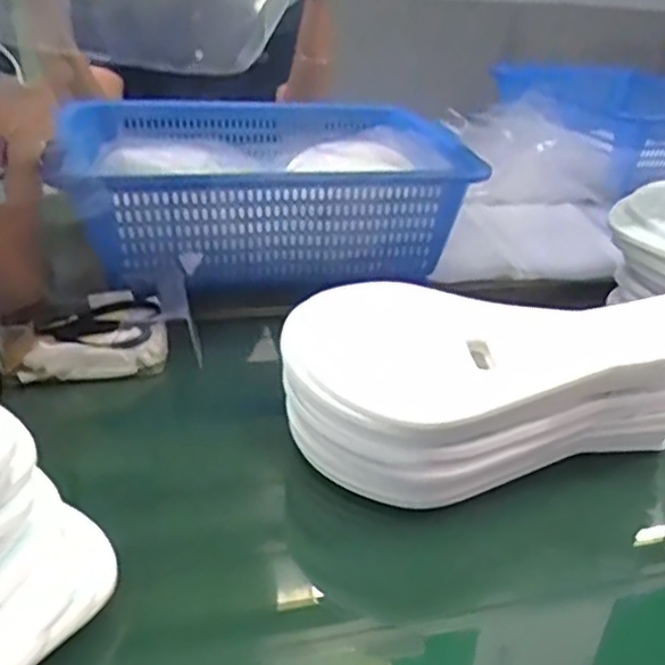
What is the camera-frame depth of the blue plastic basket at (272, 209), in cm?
76.9
